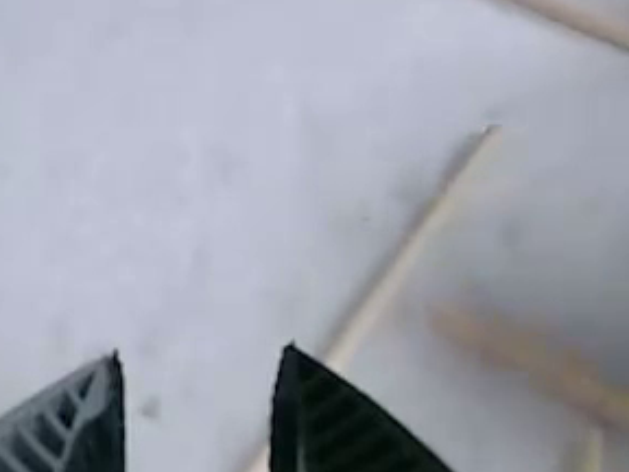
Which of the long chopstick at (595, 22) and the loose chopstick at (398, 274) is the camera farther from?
The long chopstick.
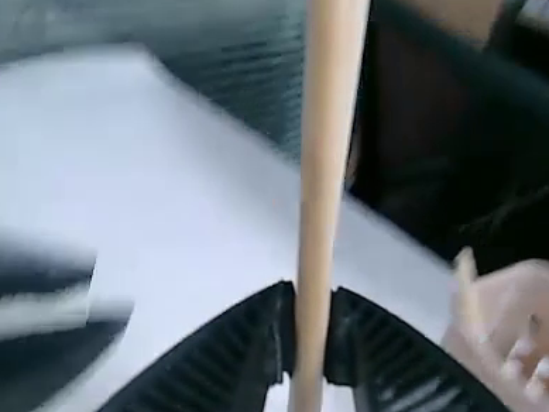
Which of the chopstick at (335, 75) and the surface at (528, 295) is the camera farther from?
The surface at (528, 295).
